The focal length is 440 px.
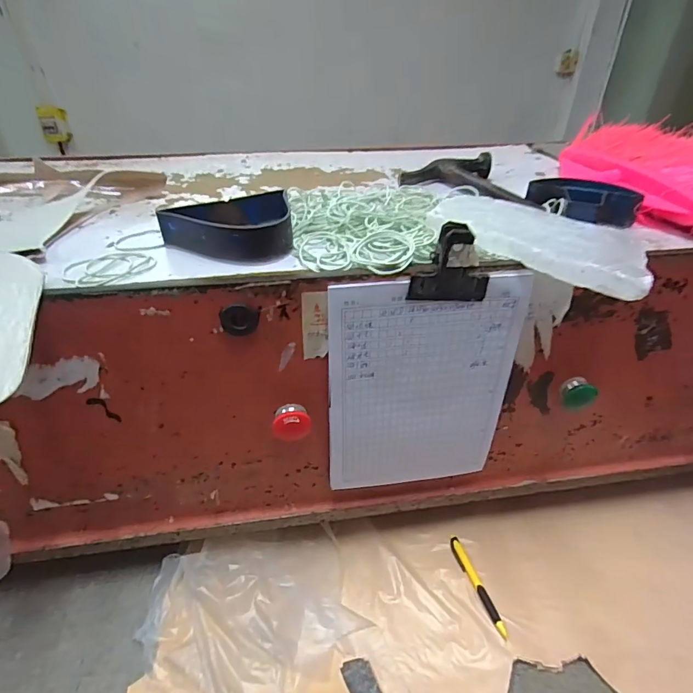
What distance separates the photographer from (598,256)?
36.4 centimetres

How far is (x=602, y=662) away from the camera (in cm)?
50.4

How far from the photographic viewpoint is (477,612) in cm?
53.9

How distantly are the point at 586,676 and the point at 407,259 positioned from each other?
1.681ft

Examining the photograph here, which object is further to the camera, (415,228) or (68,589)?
(68,589)

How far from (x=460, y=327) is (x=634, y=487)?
0.472 meters

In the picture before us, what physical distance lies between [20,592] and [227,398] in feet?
1.384

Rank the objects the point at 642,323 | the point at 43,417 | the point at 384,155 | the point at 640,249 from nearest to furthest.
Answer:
the point at 640,249 < the point at 43,417 < the point at 642,323 < the point at 384,155

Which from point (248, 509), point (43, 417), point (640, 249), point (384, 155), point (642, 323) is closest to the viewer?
point (640, 249)

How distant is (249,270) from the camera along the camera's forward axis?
38.7 cm

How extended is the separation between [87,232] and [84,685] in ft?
1.651

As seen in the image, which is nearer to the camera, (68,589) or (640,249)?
(640,249)

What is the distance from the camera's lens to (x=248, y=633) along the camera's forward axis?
1.656 ft

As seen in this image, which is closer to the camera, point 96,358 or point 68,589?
point 96,358

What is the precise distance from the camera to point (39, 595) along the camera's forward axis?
22.17 inches

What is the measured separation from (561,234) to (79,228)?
50.2cm

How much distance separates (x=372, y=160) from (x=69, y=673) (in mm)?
792

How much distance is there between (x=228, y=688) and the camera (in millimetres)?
473

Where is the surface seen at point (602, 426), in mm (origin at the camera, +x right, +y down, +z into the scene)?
(329, 103, 560)

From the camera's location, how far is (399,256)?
15.80 inches

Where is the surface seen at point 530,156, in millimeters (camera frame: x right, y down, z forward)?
(318, -328, 751)

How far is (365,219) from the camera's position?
45.2 cm

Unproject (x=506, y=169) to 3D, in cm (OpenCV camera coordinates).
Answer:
(25.5, -28.3, 69.5)
